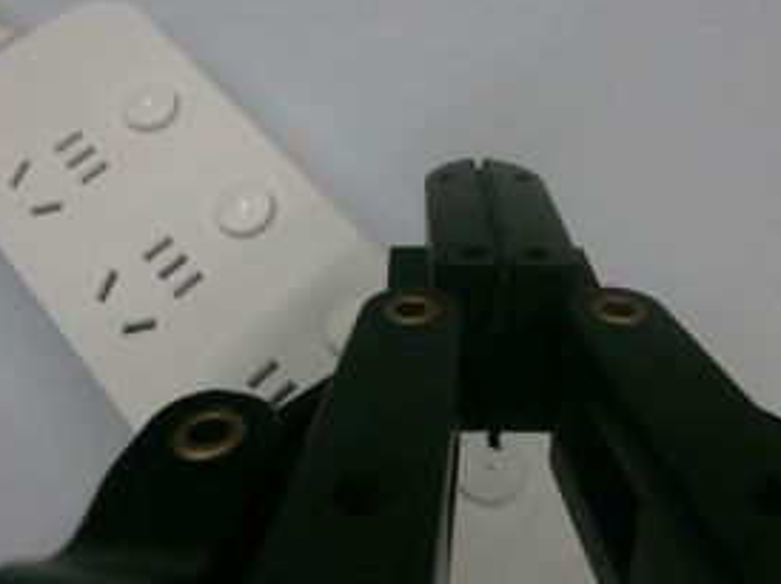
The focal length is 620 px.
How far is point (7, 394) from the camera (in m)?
0.167
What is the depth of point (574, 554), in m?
0.127
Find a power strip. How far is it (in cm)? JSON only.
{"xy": [198, 269], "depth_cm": 15.0}
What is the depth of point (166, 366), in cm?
14.0
